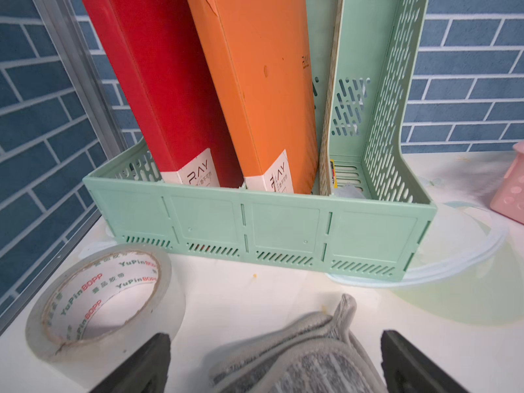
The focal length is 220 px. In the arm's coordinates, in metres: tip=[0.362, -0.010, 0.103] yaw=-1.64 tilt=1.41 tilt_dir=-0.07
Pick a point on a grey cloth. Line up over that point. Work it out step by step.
Grey cloth: pixel (301, 361)
Going straight down, the gripper lands at: (276, 389)
Gap right in the picture ~ 0.017 m
Gap up in the picture ~ 0.016 m
Picture right, in the arm's axes = (cos(yaw), sin(yaw)) = (cos(-1.64), sin(-1.64)) = (-0.069, -0.998)
Picture up, in the arm's axes = (-sin(yaw), cos(yaw)) = (0.998, -0.069)
Move = gap right * picture right + gap up * picture up = 0.017 * (-0.069, -0.998) + 0.016 * (0.998, -0.069) = (0.015, -0.018) m
Goal = tip + move = (0.362, -0.010) + (0.015, -0.018) = (0.377, -0.028) m
Length of the move = sqrt(0.015**2 + (-0.018)**2) = 0.023 m
Lined up before moving (within 0.02 m)? 0.023 >= 0.02, so no
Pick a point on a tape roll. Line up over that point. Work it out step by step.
Tape roll: pixel (103, 299)
Going straight down, the gripper lands at: (276, 389)
Gap right in the picture ~ -0.159 m
Gap up in the picture ~ 0.068 m
Picture right, in the arm's axes = (cos(yaw), sin(yaw)) = (cos(-1.64), sin(-1.64)) = (-0.069, -0.998)
Picture up, in the arm's axes = (-sin(yaw), cos(yaw)) = (0.998, -0.069)
Move = gap right * picture right + gap up * picture up = -0.159 * (-0.069, -0.998) + 0.068 * (0.998, -0.069) = (0.079, 0.154) m
Goal = tip + move = (0.362, -0.010) + (0.079, 0.154) = (0.441, 0.144) m
Length of the move = sqrt(0.079**2 + 0.154**2) = 0.173 m
Lined up before moving (within 0.02 m)? 0.173 >= 0.02, so no
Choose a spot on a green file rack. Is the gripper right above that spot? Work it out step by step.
Green file rack: pixel (273, 224)
Going straight down, the gripper lands at: (276, 389)
Gap right in the picture ~ -0.004 m
Gap up in the picture ~ 0.109 m
Picture right, in the arm's axes = (cos(yaw), sin(yaw)) = (cos(-1.64), sin(-1.64)) = (-0.069, -0.998)
Picture up, in the arm's axes = (-sin(yaw), cos(yaw)) = (0.998, -0.069)
Move = gap right * picture right + gap up * picture up = -0.004 * (-0.069, -0.998) + 0.109 * (0.998, -0.069) = (0.109, -0.004) m
Goal = tip + move = (0.362, -0.010) + (0.109, -0.004) = (0.471, -0.014) m
Length of the move = sqrt(0.109**2 + (-0.004)**2) = 0.109 m
Lined up (within 0.02 m)? 0.109 >= 0.02, so no
